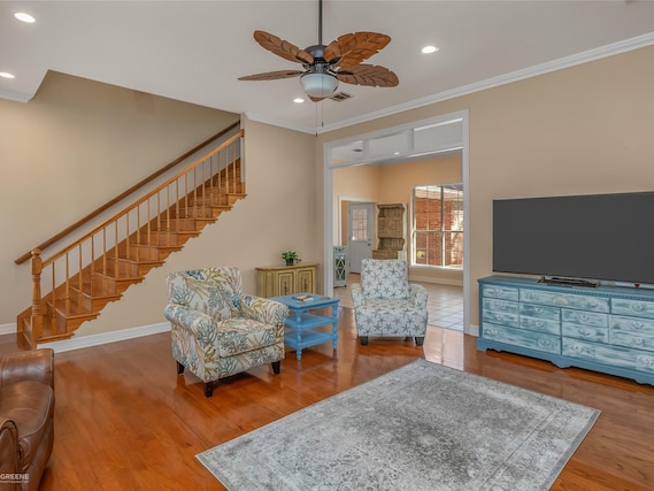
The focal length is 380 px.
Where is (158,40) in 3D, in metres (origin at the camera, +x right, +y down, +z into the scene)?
(-1.57, -1.90, 3.44)

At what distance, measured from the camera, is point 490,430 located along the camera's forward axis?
8.42ft

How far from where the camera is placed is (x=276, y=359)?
348 centimetres

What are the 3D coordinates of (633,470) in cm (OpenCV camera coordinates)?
(173, 128, 220)

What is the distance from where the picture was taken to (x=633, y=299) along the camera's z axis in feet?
11.0

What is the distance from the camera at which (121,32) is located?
3287 mm

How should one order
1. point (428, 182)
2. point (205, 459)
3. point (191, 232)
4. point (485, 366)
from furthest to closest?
1. point (428, 182)
2. point (191, 232)
3. point (485, 366)
4. point (205, 459)

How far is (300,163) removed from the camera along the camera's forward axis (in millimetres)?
6686

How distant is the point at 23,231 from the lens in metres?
4.86

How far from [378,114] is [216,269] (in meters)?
3.53

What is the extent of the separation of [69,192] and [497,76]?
5.82 metres

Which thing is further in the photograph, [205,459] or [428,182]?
[428,182]

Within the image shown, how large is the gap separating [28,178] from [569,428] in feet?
21.1

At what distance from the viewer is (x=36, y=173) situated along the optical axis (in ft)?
16.2

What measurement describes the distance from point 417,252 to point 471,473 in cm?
805

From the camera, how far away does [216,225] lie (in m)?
5.56

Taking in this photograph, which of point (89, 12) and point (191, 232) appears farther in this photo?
point (191, 232)

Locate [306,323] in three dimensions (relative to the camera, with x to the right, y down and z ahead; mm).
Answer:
(-227, 840, 4037)

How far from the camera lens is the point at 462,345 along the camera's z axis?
446 cm

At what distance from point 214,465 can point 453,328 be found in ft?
12.7

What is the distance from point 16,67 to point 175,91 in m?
1.61

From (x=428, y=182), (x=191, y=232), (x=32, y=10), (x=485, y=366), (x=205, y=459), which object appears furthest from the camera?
(x=428, y=182)
